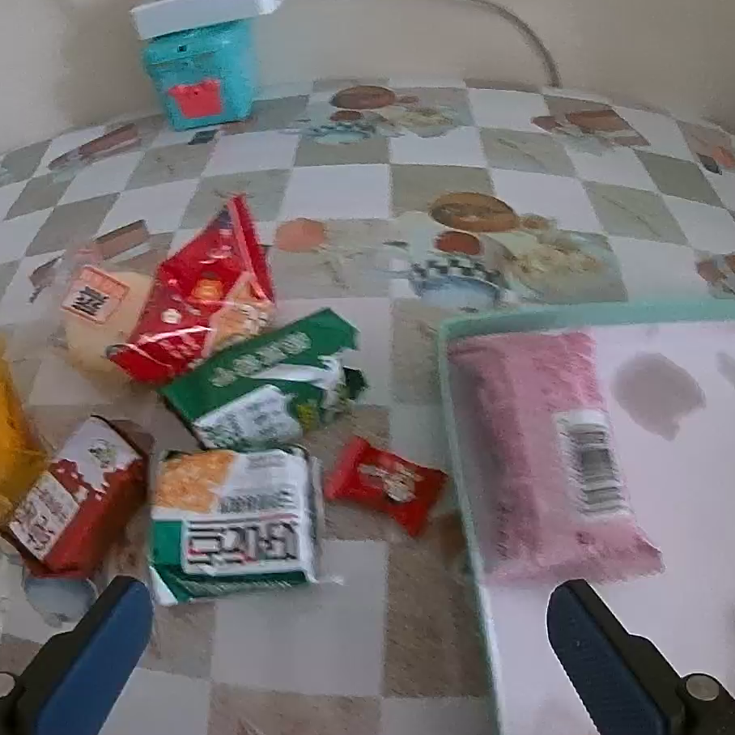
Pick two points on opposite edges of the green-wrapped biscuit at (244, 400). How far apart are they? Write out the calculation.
Real span: about 6.1 cm
Edge pixels: (189, 425), (340, 359)
Span in pixels = sqrt((340 - 189)^2 + (425 - 359)^2) = 165 px
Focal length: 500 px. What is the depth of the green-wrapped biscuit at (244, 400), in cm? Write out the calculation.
Depth = focal length * real span / span in pixels = 500 * 6.1 / 165 = 18.5 cm
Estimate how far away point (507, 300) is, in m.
0.241
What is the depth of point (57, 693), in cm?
6.4
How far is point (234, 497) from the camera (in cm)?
17.8
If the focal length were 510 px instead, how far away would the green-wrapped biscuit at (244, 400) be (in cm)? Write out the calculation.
Depth = focal length * real span / span in pixels = 510 * 6.1 / 165 = 18.9 cm
